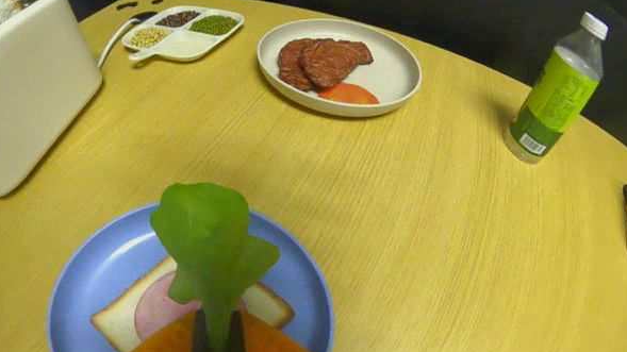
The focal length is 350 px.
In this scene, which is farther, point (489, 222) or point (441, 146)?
point (441, 146)

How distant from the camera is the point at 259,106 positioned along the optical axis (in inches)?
14.18

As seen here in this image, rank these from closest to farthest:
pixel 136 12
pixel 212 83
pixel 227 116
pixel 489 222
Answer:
pixel 489 222 < pixel 227 116 < pixel 212 83 < pixel 136 12

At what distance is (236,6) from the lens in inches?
21.06

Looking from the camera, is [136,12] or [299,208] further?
[136,12]

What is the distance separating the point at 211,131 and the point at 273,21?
29.2cm

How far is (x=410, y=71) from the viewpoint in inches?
16.42

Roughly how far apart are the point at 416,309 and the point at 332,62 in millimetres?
309

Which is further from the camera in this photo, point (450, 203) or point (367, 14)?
point (367, 14)

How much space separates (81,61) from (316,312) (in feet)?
1.168

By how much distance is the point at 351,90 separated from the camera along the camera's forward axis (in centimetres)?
38.4

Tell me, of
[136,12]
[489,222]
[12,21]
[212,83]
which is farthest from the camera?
[136,12]

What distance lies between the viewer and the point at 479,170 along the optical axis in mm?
344

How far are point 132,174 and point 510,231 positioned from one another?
36.4 cm

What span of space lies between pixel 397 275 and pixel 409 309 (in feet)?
0.106

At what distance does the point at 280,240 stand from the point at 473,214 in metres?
0.189

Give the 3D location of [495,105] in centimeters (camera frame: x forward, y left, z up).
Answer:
(43.2, -26.1, 10.9)

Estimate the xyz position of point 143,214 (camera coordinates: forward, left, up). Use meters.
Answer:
(0.221, 0.118, -0.031)

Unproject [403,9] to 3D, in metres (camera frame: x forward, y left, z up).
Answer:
(0.521, -0.173, 0.319)

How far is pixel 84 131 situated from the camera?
1.013 ft

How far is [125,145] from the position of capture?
0.304 meters

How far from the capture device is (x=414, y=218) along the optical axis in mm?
294

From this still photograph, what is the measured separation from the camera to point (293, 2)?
0.580m
